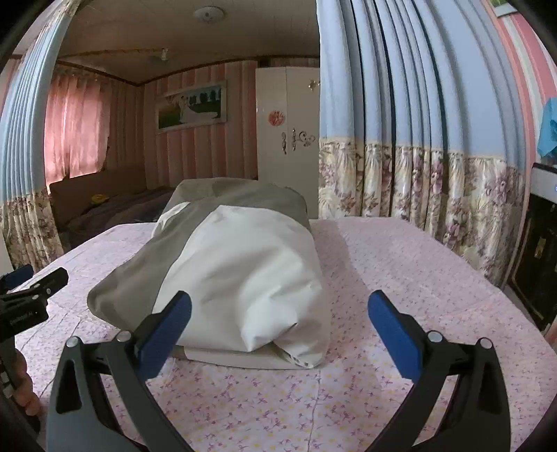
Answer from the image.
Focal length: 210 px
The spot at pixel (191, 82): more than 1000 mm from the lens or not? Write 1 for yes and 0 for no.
1
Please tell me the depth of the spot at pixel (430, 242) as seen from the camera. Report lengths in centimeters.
45 cm
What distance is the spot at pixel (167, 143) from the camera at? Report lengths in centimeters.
310 cm
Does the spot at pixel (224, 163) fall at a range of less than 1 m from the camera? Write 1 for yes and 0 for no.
0
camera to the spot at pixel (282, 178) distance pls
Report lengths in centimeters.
284 cm
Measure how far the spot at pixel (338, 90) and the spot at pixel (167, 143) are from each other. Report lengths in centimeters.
350 cm
